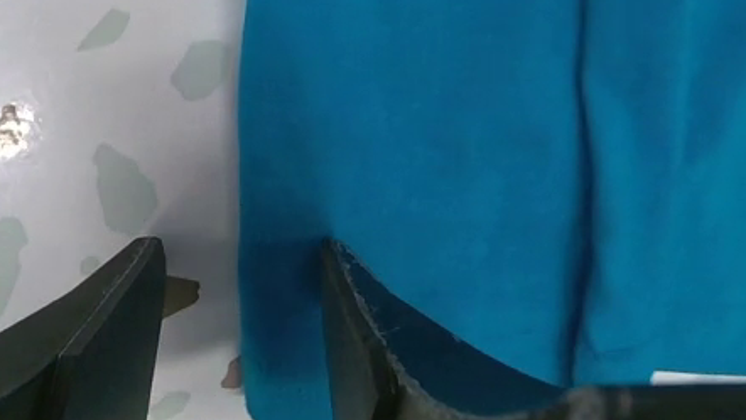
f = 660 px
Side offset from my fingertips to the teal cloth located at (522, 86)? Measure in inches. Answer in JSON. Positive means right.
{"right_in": 2.6}
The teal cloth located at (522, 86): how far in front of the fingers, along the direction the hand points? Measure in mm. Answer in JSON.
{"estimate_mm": 29}
